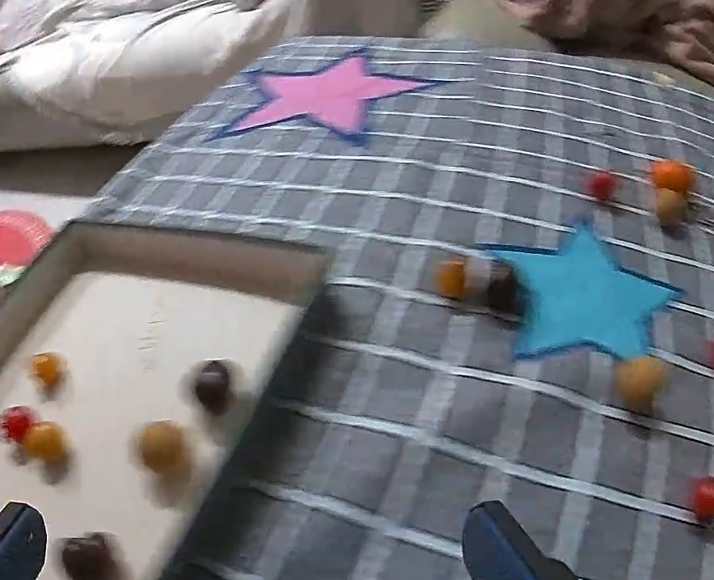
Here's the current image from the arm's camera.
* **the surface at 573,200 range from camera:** 32.9 cm.
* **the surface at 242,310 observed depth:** 28.0 cm.
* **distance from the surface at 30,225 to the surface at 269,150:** 62.3 cm.
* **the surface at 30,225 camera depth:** 76.3 cm.
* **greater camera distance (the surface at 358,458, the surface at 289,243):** The surface at 289,243.
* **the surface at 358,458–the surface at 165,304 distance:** 15.7 cm.
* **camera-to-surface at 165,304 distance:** 29.0 cm.
